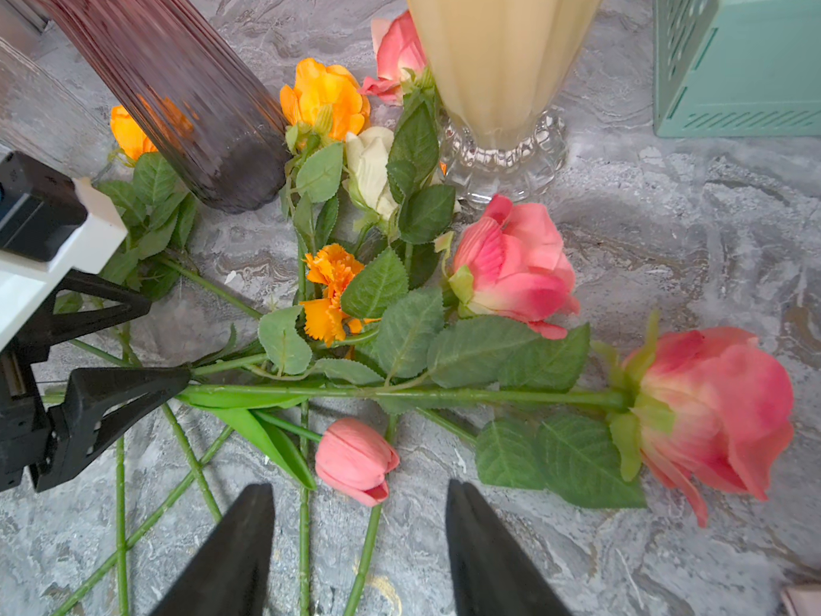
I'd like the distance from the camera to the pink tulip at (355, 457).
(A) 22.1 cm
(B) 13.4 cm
(A)
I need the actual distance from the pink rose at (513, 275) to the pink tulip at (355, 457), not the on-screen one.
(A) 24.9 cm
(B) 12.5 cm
(B)
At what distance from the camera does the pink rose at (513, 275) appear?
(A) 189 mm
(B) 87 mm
(A)
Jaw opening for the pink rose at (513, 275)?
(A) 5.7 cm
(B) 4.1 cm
(A)
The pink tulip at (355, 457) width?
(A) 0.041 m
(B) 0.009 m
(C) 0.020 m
(A)
